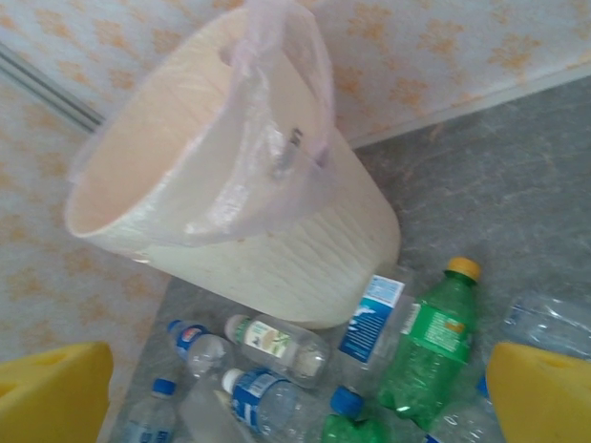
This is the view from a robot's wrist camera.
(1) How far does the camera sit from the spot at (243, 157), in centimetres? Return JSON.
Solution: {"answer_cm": 26.0}
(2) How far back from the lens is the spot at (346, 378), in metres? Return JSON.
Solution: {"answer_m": 0.380}
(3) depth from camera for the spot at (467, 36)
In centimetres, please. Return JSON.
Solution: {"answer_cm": 46.5}
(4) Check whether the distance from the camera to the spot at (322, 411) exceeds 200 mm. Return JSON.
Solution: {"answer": true}
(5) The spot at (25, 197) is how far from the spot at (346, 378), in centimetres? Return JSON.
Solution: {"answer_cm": 63.8}
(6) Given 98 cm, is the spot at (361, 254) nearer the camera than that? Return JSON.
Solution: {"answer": true}
